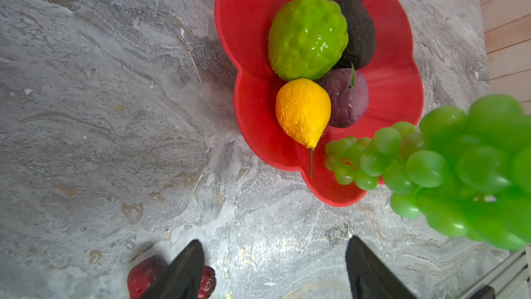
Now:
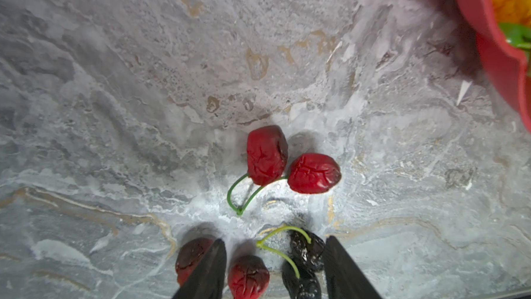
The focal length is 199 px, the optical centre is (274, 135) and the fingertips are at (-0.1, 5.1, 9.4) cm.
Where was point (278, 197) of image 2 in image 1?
out of view
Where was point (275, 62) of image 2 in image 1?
[149, 205]
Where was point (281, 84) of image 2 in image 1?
[158, 219]
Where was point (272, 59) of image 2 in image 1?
[146, 204]
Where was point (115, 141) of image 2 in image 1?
out of view
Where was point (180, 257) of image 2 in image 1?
out of view
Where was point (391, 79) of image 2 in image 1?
[251, 184]
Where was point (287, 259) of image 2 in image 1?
out of view
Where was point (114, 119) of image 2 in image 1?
out of view
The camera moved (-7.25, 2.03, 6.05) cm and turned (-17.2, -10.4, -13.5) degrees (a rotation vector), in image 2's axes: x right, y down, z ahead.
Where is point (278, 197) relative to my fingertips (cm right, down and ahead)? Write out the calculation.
In image 1: out of view, so can't triangulate
Depth by eye ≈ 14.2 cm
Right of the camera ≈ 0.3 cm
Down from the camera ≈ 4.1 cm
Offset = (right, down, depth) - fingertips = (0.3, 4.1, 14.2) - (-0.1, 5.1, 9.4) = (0.4, -1.0, 4.8) cm
Between the fingers? no
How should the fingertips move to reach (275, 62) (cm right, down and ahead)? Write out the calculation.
In image 1: (149, 205)
Lens distortion: small
Without the rotation = (149, 205) rotated by (17.2, 10.4, 13.5) degrees = (193, 117)
Shift in x = 193 - 275 = -82 px
Pixels from centre = 193 - 274 = -81 px
Depth = (focal length * move right - pixels from centre * move ahead) / shift = (199 * (-7.25) - (-81) * 6.05) / (-82) = (-1442.75 - (-490.05)) / (-82) = -952.7 / (-82) = 11.6 cm
Right of the camera ≈ 0.1 cm
Down from the camera ≈ -4.0 cm
Offset = (right, down, depth) - fingertips = (0.1, -4.0, 11.6) - (-0.1, 5.1, 9.4) = (0.2, -9.1, 2.2) cm
Between the fingers? no
